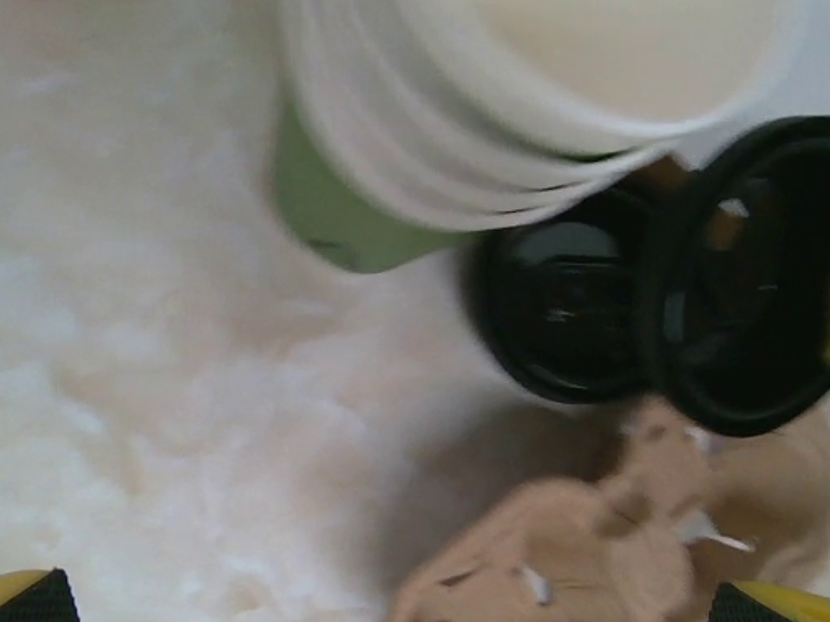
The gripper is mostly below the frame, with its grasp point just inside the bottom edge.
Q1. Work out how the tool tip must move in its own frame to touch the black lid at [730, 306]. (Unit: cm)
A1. 11 cm right, 0 cm up, 13 cm forward

